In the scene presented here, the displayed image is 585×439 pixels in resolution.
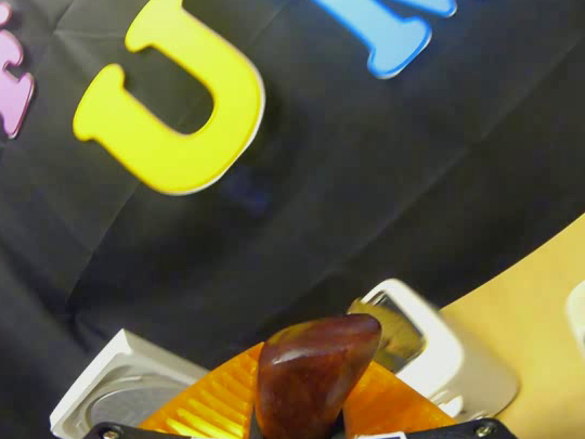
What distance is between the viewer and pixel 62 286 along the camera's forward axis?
0.734m

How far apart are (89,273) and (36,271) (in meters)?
0.196

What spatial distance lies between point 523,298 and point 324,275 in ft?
1.094

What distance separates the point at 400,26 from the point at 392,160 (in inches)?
8.57

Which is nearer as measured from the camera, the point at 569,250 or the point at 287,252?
the point at 569,250

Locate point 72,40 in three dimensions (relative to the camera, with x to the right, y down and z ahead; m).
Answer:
(-0.428, -0.383, 0.492)

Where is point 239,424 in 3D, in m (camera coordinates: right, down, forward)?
(-0.015, 0.069, 0.087)

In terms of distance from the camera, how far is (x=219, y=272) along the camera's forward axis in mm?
636

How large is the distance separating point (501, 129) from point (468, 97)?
7.3cm

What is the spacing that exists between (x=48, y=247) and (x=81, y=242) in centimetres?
12.8

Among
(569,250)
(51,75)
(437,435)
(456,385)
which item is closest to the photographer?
(437,435)

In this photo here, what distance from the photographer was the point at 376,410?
0.092 meters

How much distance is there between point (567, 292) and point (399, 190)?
30.5 cm

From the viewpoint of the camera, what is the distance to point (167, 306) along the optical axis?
69.9 cm

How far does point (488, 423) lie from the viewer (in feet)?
0.225

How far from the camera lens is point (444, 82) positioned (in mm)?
411

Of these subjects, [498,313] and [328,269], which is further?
[328,269]

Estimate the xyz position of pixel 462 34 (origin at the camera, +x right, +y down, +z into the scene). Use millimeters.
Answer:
(230, -279, 370)

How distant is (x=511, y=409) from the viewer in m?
0.300

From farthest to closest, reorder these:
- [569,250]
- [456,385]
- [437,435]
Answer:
1. [569,250]
2. [456,385]
3. [437,435]

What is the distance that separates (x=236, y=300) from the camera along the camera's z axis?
65.8 cm

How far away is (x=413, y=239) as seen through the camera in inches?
21.06

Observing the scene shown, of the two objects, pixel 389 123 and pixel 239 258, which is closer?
pixel 389 123
